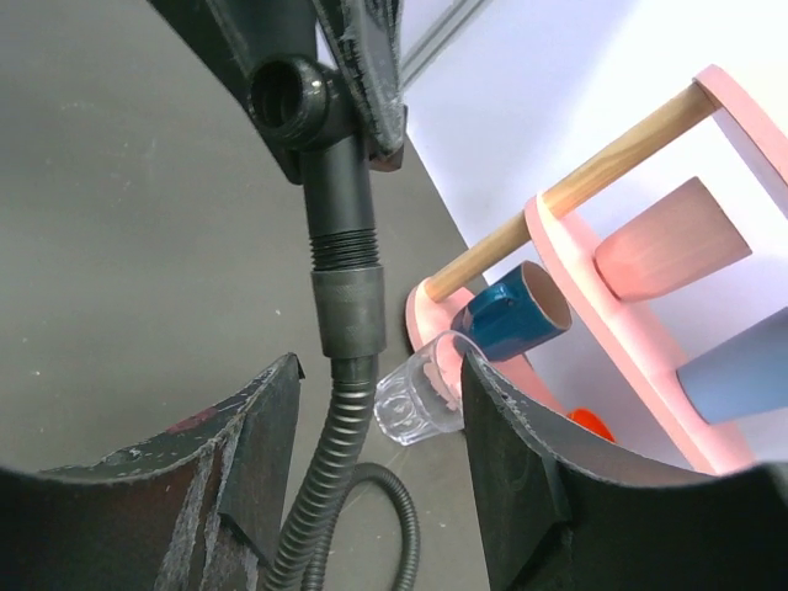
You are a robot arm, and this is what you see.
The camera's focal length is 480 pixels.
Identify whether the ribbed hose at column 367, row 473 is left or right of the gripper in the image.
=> I'm going with left.
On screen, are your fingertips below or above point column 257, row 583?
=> In the image, the fingertips are above point column 257, row 583.
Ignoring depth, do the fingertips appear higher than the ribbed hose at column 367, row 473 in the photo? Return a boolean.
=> True.
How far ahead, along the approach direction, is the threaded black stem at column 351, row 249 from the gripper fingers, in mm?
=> 18 millimetres from the fingertips.
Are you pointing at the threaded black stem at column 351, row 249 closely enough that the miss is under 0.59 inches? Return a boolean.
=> false
